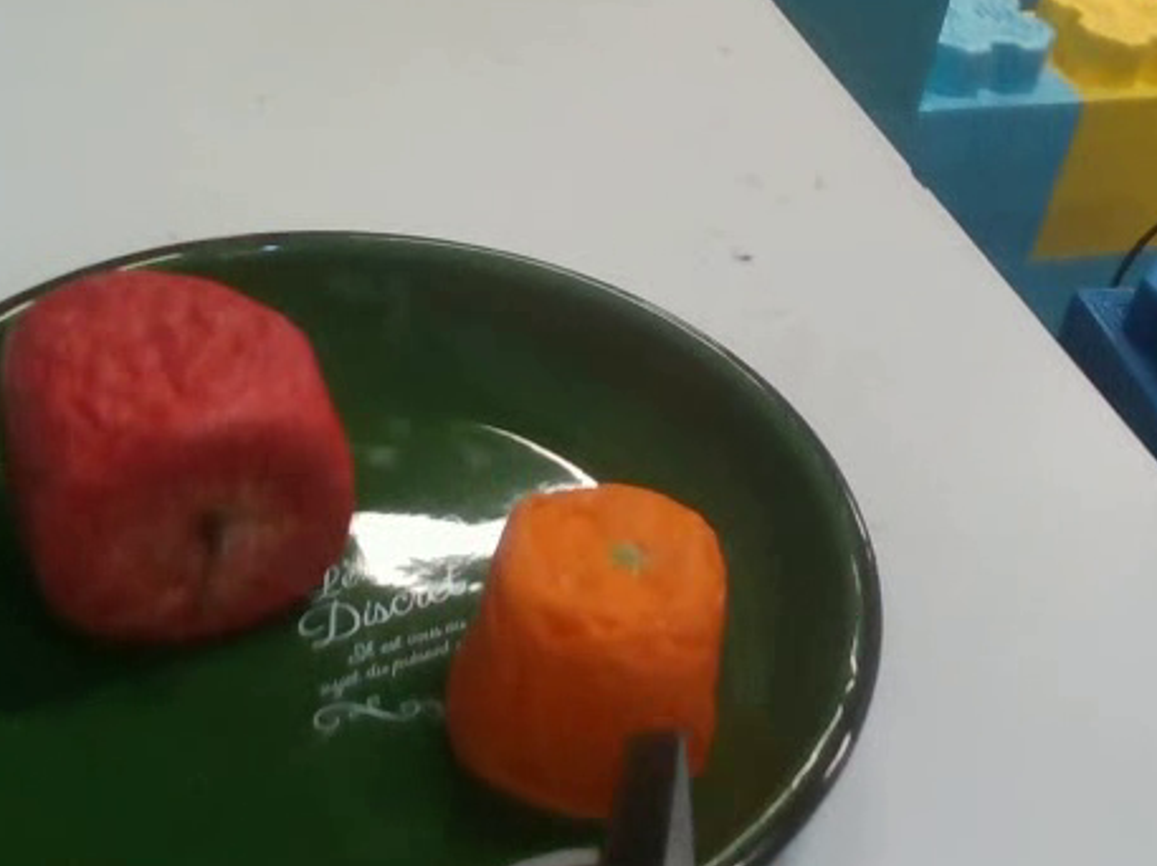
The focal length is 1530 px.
<question>If the orange fruit @ <596, 641> were slid to the green plate @ <560, 353>, which way would it move in the image, down or up?
1: down
2: up</question>
<answer>2</answer>
<question>Does the orange fruit @ <596, 641> come in wider than 9 cm?
1: No
2: Yes</question>
<answer>1</answer>
<question>To get to the orange fruit @ <596, 641>, must the red fruit @ <168, 457> move right or left in the picture?
1: right
2: left</question>
<answer>1</answer>
